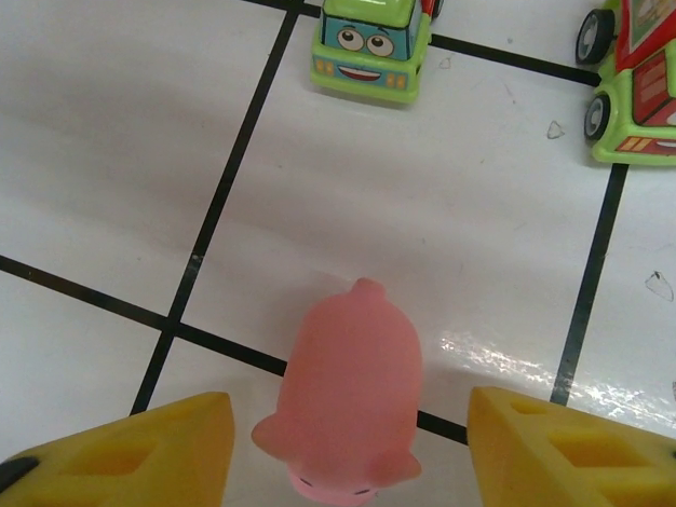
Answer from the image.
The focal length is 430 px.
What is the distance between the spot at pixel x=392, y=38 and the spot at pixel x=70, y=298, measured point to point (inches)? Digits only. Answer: 4.3
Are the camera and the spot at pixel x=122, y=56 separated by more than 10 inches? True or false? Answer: false
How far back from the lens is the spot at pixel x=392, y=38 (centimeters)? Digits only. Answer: 9.8
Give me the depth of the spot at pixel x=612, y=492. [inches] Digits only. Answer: 2.2
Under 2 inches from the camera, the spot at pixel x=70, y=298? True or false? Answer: false
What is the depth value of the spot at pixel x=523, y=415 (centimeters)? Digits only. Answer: 7.4
